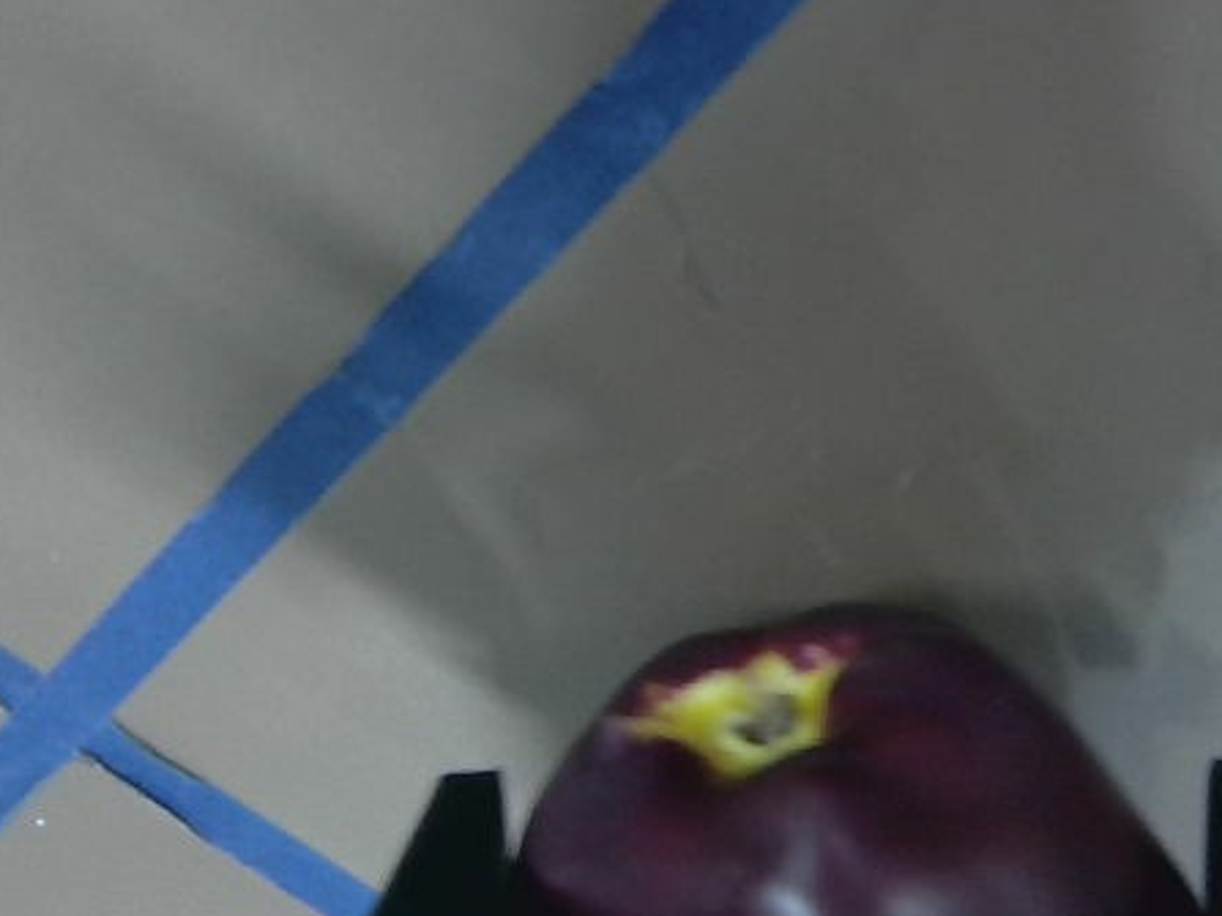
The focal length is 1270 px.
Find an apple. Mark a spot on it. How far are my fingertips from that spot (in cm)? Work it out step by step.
Where the fingertips would meet: pixel (851, 804), depth ≈ 16.0 cm
Apple: pixel (829, 802), depth ≈ 12.9 cm
Ahead = object depth − fingertip depth = 12.9 − 16.0 = -3.1 cm
Right of the fingertips ≈ -0.5 cm
Down from the fingertips ≈ -1.1 cm
Distance = √(ahead² + right² + down²) = √((-3.1)² + (-0.5)² + (-1.1)²) = 3.3 cm
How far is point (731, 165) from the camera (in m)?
0.14
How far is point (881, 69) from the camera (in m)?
0.13
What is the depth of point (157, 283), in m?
0.15
